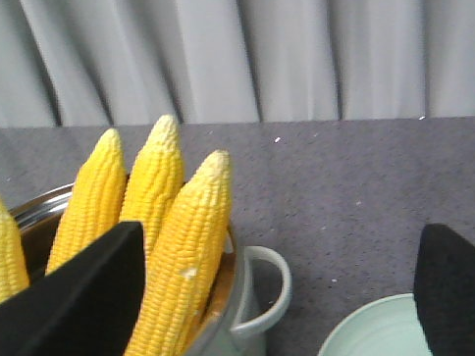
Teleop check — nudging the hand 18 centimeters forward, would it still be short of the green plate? Yes
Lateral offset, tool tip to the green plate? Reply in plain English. 8.1 centimeters to the right, roughly.
